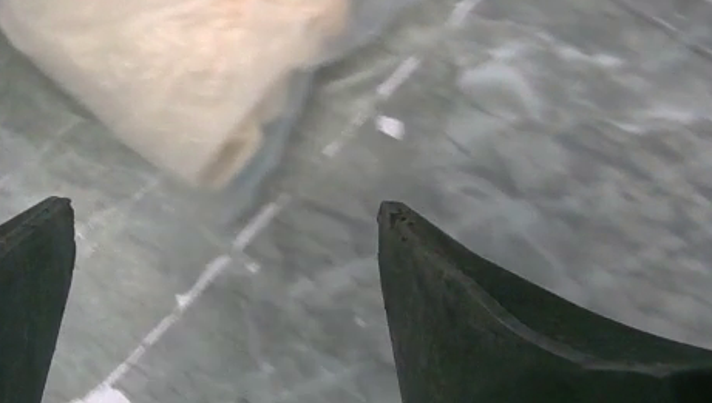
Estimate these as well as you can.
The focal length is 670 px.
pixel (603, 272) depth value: 214 millimetres
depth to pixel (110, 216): 208 millimetres
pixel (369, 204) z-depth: 210 millimetres
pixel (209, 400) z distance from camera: 215 millimetres
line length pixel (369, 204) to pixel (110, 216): 83 millimetres
